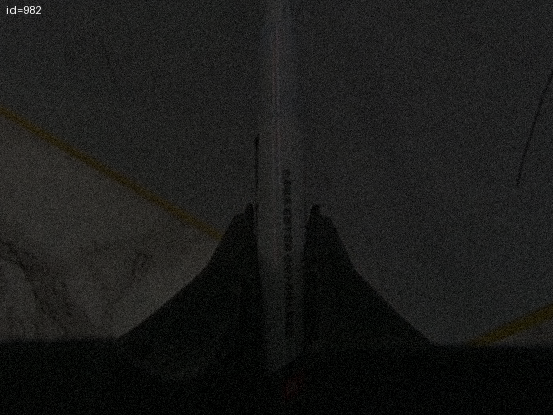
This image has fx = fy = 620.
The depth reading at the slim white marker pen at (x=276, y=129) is 0.118 m.
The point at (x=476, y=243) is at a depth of 0.217 m.
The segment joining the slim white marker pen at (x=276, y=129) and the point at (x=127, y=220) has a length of 0.193 m.
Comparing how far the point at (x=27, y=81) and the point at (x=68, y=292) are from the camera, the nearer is the point at (x=27, y=81).
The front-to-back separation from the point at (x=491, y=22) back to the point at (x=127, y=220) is 0.148 m.
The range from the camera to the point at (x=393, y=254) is 0.242 m.
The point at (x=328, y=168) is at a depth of 0.218 m.
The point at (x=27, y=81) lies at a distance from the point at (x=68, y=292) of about 0.102 m.
